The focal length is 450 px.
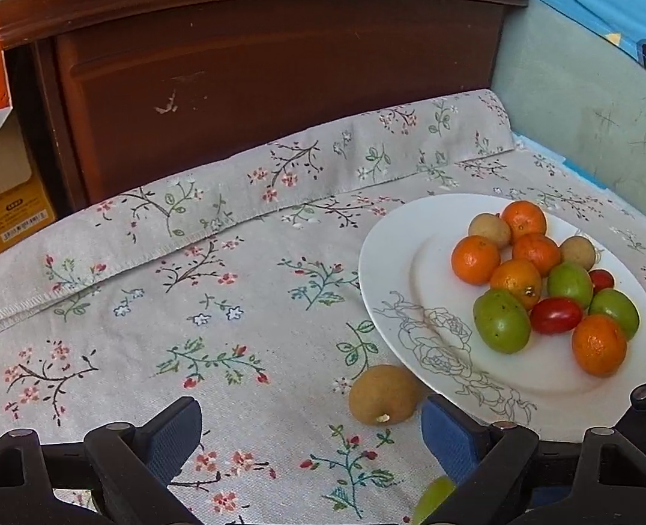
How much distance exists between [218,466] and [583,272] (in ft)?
0.754

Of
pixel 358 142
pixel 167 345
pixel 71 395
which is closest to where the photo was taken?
pixel 71 395

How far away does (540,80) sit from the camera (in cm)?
43.6

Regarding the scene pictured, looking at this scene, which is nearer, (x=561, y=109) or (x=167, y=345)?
(x=167, y=345)

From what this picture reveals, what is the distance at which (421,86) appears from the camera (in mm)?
403

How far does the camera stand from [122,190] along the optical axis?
0.927ft

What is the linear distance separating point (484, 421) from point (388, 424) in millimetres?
45

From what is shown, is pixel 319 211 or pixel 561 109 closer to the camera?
pixel 319 211

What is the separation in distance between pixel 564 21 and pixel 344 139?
0.299 metres

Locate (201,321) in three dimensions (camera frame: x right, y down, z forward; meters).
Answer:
(-0.066, 0.032, 0.236)

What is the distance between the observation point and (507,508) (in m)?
0.067

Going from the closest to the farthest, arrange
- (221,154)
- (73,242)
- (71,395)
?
1. (71,395)
2. (73,242)
3. (221,154)

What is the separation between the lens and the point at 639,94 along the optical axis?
345 mm

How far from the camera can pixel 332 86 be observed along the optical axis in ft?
1.115

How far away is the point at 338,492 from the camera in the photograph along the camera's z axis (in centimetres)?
16.9

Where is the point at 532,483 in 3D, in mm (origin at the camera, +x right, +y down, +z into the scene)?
(46, 47, 81)

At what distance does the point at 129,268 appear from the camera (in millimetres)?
256

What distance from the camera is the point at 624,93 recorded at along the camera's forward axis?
35.9 cm

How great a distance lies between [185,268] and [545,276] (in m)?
0.225

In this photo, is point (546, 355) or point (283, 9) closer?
point (546, 355)

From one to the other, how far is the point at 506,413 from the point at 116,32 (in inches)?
11.40

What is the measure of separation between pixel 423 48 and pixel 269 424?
349 mm

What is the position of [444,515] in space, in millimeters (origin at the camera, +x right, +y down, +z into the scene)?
(20, 40, 62)
